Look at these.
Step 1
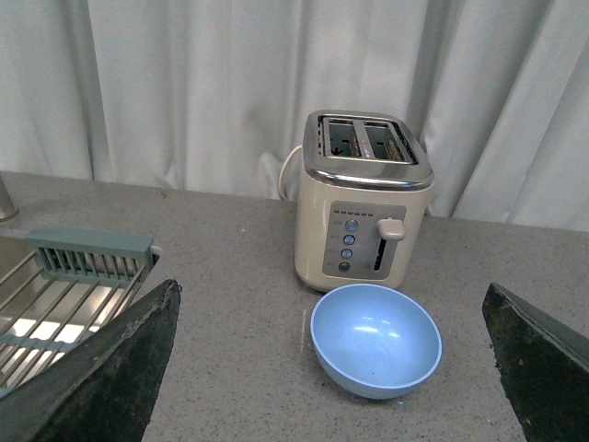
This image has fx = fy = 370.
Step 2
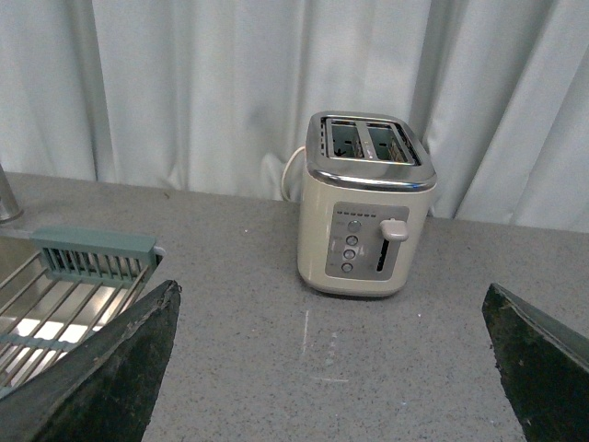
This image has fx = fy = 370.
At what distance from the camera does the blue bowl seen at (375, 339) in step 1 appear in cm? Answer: The blue bowl seen at (375, 339) in step 1 sits about 43.8 centimeters away.
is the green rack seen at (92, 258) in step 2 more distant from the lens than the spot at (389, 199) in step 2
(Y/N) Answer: Y
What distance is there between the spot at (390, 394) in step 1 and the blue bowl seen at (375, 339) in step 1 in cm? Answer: The distance is about 10.3 centimeters.
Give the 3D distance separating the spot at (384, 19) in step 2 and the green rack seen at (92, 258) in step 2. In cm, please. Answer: roughly 55.1 centimeters
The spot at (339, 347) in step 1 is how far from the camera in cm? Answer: Its depth is about 42.2 centimeters.
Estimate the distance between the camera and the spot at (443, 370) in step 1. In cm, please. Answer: It's 41.2 centimeters away.
